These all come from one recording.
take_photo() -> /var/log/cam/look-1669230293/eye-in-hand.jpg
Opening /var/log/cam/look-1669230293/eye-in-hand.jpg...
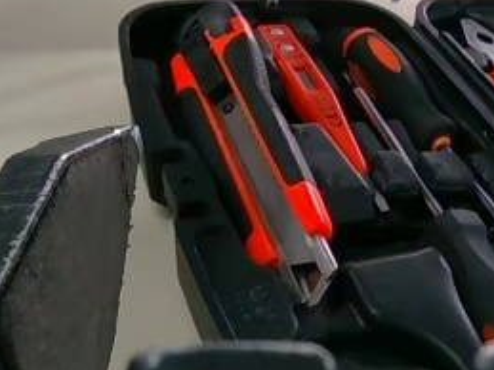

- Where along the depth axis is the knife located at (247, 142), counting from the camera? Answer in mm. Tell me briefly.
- Around 263 millimetres.
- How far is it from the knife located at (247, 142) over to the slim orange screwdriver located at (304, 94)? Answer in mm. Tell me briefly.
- Around 42 millimetres.
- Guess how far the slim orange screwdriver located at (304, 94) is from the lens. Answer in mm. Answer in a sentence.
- It's 293 millimetres away.
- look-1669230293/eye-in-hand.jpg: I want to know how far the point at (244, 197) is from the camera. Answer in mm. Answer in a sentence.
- Its depth is about 253 millimetres.
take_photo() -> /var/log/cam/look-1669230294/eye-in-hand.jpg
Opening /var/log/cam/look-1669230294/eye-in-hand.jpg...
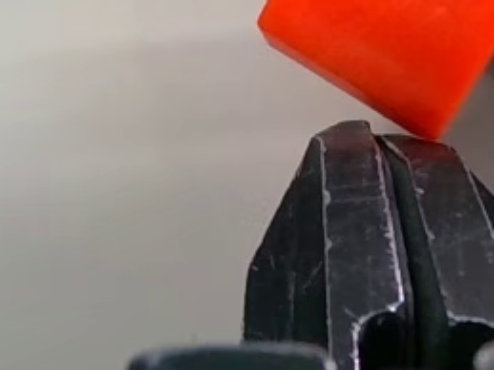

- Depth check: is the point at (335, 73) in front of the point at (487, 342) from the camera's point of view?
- no
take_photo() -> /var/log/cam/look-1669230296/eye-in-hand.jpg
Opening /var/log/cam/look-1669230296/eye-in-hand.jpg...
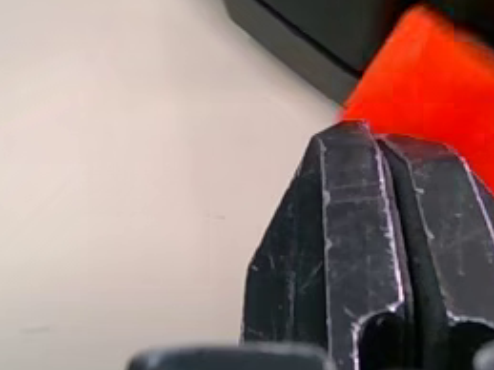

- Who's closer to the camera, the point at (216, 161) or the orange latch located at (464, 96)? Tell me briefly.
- Closer: the orange latch located at (464, 96)
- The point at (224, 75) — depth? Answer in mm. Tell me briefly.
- Looks like 174 millimetres.
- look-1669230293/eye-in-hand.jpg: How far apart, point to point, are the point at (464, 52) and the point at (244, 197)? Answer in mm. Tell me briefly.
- Somewhere around 143 millimetres.
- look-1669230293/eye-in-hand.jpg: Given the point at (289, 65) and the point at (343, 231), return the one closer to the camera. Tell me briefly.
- The point at (343, 231), it seems.
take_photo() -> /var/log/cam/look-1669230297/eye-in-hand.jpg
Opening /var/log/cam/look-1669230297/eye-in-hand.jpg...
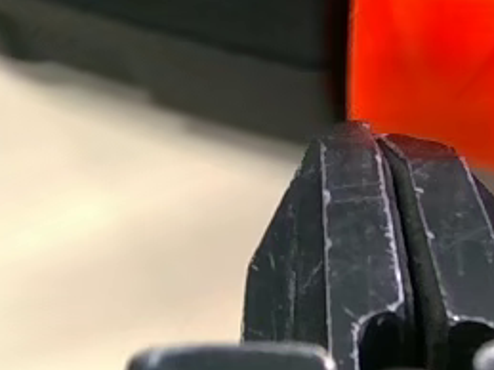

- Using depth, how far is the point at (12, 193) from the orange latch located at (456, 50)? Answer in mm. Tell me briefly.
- Straight line: 92 millimetres.
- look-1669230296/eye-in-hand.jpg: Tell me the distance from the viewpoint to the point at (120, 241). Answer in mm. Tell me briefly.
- Estimated at 162 millimetres.
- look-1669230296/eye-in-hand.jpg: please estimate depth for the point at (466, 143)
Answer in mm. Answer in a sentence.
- The point at (466, 143) sits about 114 millimetres away.
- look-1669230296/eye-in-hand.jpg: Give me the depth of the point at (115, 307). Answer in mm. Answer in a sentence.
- That's 157 millimetres.
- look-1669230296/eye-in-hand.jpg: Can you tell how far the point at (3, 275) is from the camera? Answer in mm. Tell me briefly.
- About 160 millimetres from the camera.
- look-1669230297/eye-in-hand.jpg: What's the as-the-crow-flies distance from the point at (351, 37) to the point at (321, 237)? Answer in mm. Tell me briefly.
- Approximately 50 millimetres.
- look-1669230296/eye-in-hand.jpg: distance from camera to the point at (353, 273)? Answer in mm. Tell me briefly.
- Depth: 66 millimetres.
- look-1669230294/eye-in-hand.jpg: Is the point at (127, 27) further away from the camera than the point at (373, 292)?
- yes
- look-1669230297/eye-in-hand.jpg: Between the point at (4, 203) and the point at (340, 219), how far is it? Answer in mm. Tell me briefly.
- Just about 97 millimetres.
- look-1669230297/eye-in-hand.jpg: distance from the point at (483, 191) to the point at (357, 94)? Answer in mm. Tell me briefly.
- ~38 millimetres
